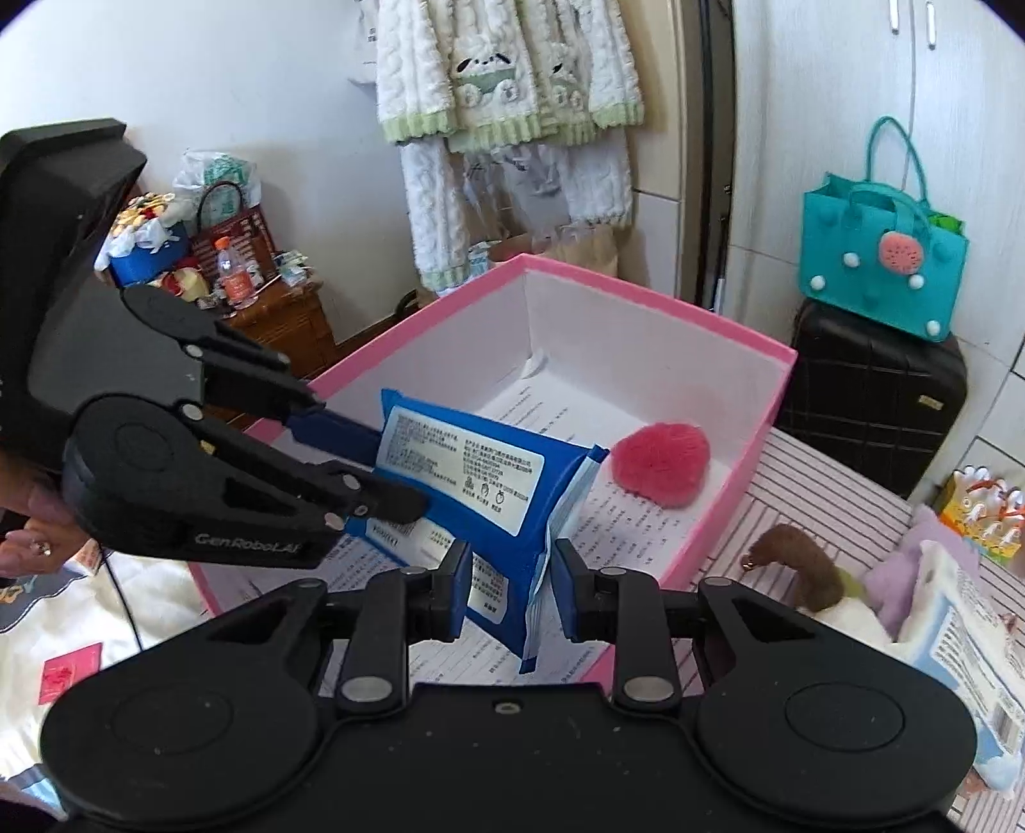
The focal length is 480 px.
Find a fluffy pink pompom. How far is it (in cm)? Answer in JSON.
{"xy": [660, 464], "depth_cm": 28.6}
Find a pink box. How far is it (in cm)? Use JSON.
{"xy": [564, 351], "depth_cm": 36.6}
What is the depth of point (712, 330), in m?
0.261
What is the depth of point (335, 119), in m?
1.101
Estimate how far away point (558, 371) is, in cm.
38.5
